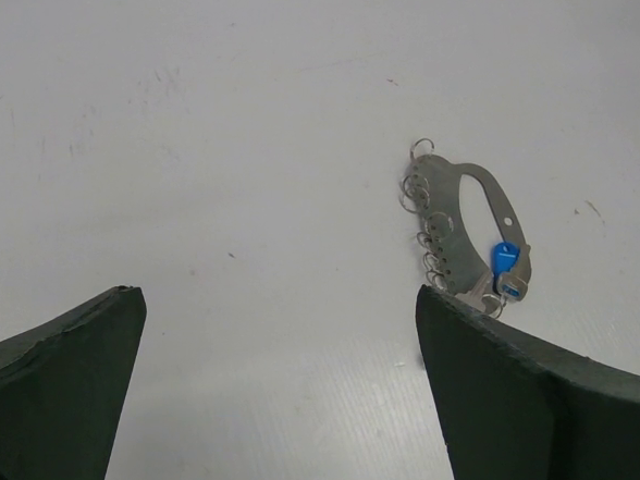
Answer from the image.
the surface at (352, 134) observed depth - 0.431 meters
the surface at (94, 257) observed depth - 0.386 meters
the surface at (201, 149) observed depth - 0.422 meters
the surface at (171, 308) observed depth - 0.374 meters
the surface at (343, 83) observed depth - 0.449 meters
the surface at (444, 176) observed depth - 0.418 meters
